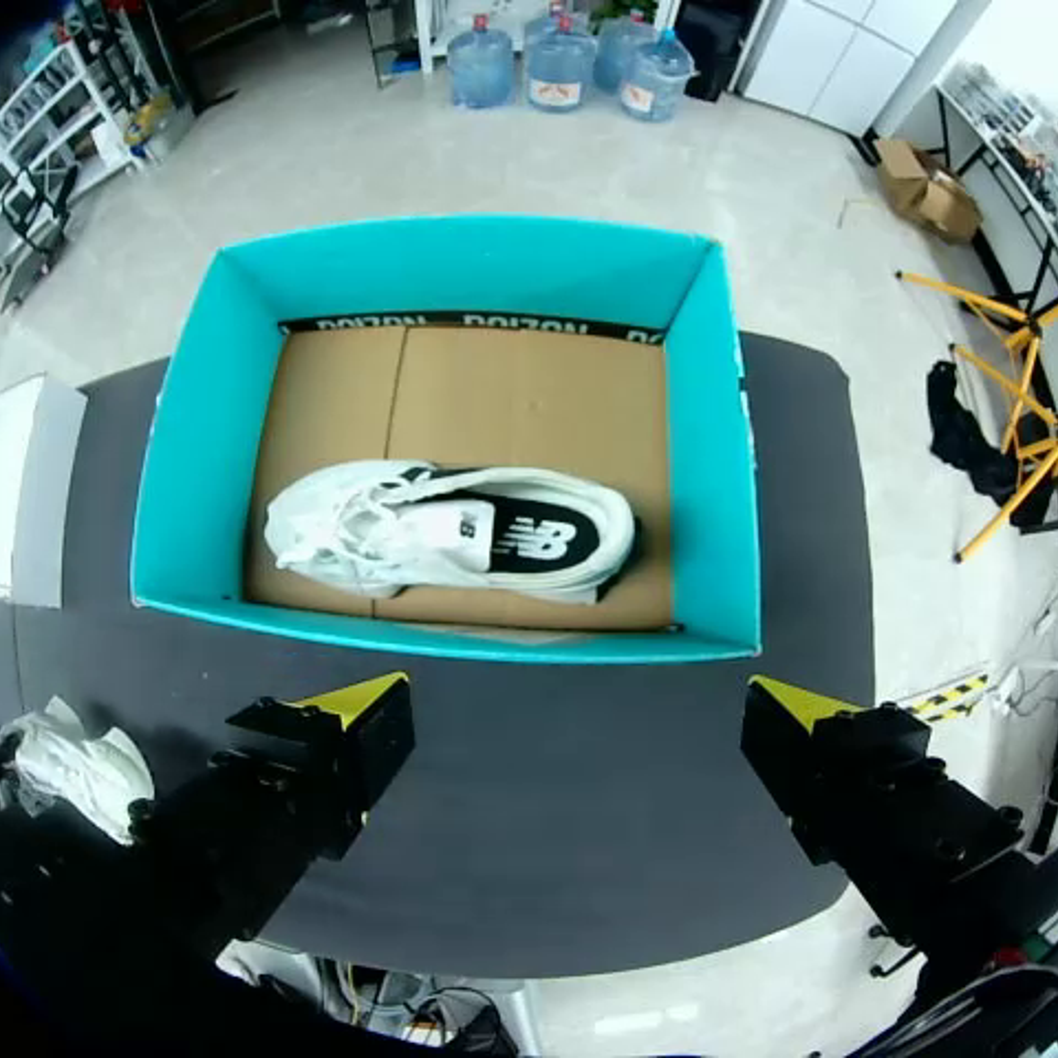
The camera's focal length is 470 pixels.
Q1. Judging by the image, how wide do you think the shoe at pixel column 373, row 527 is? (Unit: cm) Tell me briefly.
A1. My estimate is 7.8 centimetres.

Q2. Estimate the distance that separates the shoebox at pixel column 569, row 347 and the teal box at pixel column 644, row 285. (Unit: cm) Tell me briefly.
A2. Around 10.0 centimetres, point to point.

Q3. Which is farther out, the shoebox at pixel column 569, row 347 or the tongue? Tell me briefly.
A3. The more distant is the shoebox.

